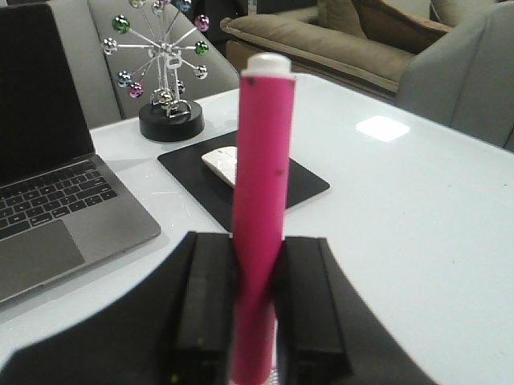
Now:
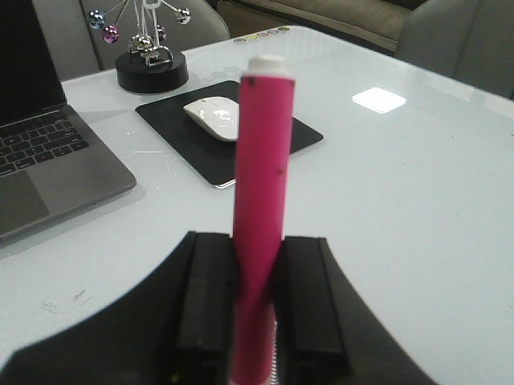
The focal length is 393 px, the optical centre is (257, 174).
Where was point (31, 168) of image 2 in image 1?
[66, 216]
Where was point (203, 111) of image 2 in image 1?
[220, 162]
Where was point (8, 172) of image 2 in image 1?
[46, 220]
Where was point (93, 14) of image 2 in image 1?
[121, 74]
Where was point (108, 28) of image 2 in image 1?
[134, 85]
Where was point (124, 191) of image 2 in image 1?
[151, 239]
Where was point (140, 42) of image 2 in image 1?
[162, 97]
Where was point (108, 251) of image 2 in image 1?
hidden
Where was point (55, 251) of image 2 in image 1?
[90, 297]
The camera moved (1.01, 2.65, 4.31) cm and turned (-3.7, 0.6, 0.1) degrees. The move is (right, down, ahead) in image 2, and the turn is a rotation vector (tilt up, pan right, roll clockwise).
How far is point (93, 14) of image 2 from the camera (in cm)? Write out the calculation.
Same point in image 1: (121, 74)
Lens distortion: small
With the camera's turn undone = (121, 74) rotated by (3.7, -0.6, -0.1) degrees = (114, 46)
Shift in y = 46 − 14 = 32 px
Pixels from centre = 46 − 174 = -128 px
Depth = (focal length × move down − pixels from centre × move ahead) ÷ shift = (393 × 2.65 − (-128) × 4.31) ÷ 32 = (1041.45 − (-551.68)) ÷ 32 = 1593.13 ÷ 32 = 49.8 cm
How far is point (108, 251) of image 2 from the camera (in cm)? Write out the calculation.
Same point in image 1: hidden, so can't triangulate
Depth by eye ≈ 33.9 cm
